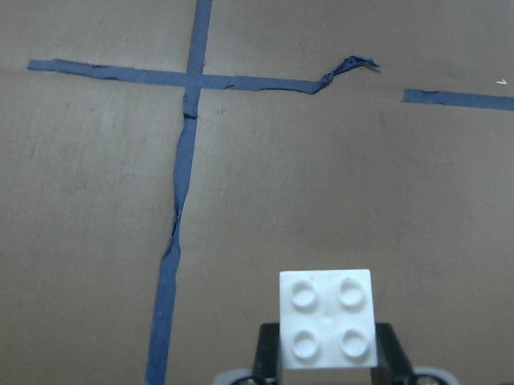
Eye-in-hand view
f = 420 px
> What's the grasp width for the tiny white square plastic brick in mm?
31 mm
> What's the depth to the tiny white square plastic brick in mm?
140 mm
